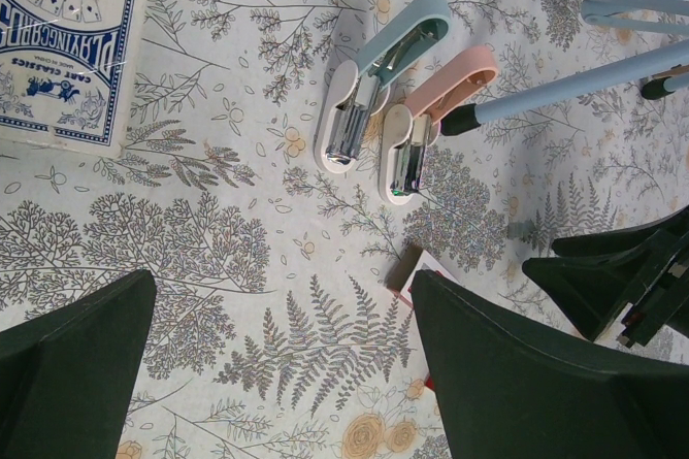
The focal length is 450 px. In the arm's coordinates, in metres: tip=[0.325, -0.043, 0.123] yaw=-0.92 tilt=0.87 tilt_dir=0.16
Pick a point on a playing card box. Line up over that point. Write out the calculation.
Playing card box: pixel (48, 43)
Where the gripper would land: (190, 228)
Offset right in the image: about -0.065 m
Offset up in the image: about 0.087 m
Image right, in the arm's axes = (cos(yaw), sin(yaw)) = (cos(-0.92), sin(-0.92)) = (0.606, -0.796)
Image up, in the arm's axes = (-sin(yaw), cos(yaw)) = (0.796, 0.606)
Move = offset right * image right + offset up * image up = -0.065 * (0.606, -0.796) + 0.087 * (0.796, 0.606) = (0.030, 0.104) m
Goal = tip + move = (0.325, -0.043) + (0.030, 0.104) = (0.355, 0.061) m
Length of the move = sqrt(0.030^2 + 0.104^2) = 0.108 m
Lined up already (within 0.02 m)? 0.108 >= 0.02, so no
